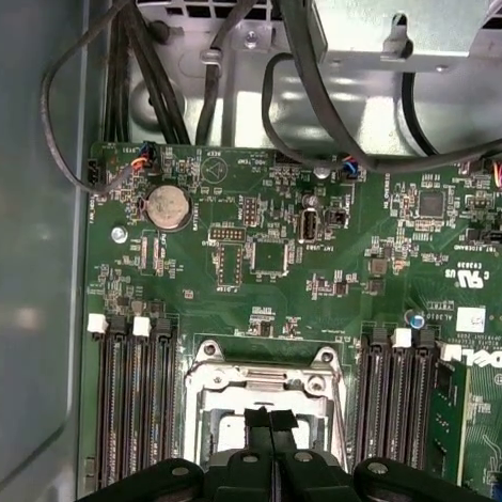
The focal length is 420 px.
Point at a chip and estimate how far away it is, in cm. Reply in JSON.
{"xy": [432, 200], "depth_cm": 19.6}
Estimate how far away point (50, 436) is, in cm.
18.4
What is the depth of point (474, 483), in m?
0.20
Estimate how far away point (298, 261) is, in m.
0.20
